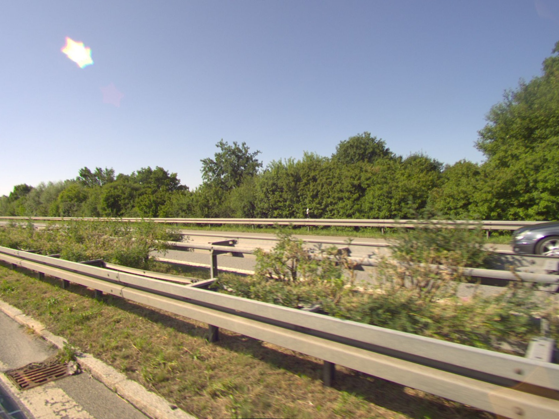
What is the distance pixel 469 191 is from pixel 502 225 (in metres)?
3.39

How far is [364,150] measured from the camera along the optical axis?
36.9 meters

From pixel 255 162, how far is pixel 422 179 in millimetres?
30738

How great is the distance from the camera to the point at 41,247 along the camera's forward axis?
7473 millimetres

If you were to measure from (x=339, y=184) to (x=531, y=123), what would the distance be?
365 inches

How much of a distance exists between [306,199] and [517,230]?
10.6 metres

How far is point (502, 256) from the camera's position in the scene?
8.73m

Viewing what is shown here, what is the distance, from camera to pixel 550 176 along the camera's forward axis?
13.5m

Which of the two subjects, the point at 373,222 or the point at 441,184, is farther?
the point at 441,184

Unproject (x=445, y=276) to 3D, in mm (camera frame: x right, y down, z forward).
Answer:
(1327, 518, 2859)

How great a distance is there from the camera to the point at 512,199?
14.5 metres

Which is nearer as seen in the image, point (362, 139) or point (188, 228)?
point (188, 228)

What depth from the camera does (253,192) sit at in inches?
1003

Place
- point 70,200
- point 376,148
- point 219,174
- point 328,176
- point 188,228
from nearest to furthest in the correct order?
point 328,176, point 188,228, point 376,148, point 219,174, point 70,200

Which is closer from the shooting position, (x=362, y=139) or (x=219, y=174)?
(x=362, y=139)

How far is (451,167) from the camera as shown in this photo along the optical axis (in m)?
19.6

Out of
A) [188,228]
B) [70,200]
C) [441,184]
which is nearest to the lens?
[441,184]

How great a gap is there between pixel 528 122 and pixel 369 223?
8.67 meters

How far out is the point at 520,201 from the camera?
14.3 metres

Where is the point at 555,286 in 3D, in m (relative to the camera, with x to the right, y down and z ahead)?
(2.09, 0.56, 2.75)

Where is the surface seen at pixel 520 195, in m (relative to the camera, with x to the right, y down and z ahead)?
(9.60, -0.56, 14.42)

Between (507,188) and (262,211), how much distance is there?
1397 centimetres

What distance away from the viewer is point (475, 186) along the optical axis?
16494 millimetres
